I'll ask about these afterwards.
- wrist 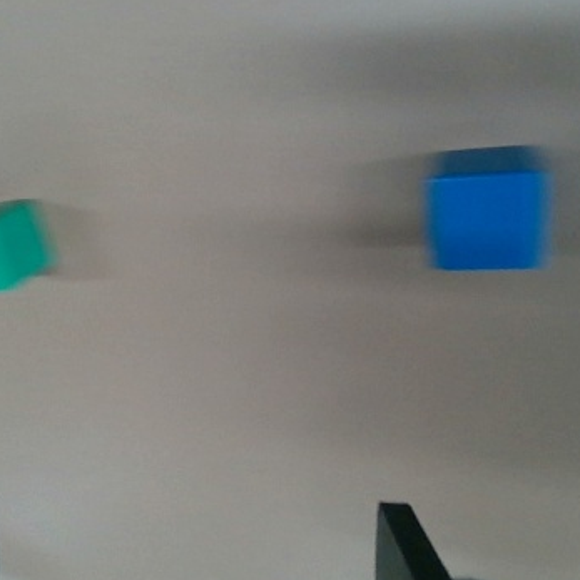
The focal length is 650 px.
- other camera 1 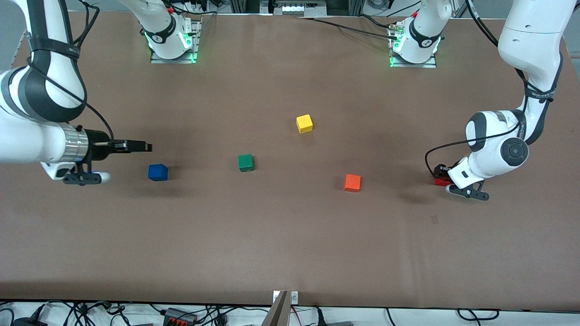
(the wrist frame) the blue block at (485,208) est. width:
5.6 cm
